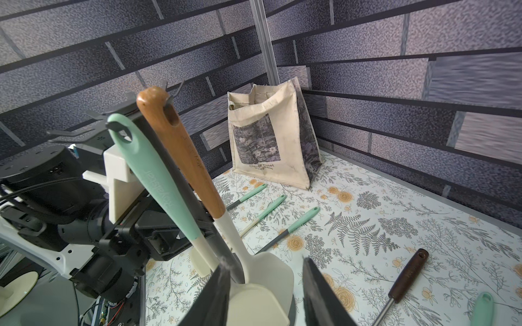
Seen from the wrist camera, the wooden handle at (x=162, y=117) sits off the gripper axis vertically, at six centimetres up.
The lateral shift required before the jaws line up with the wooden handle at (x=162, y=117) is seven centimetres to the left.
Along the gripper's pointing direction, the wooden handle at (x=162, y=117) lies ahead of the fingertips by seven centimetres.
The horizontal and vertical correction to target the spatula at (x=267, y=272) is zero centimetres to the right and eighteen centimetres down.
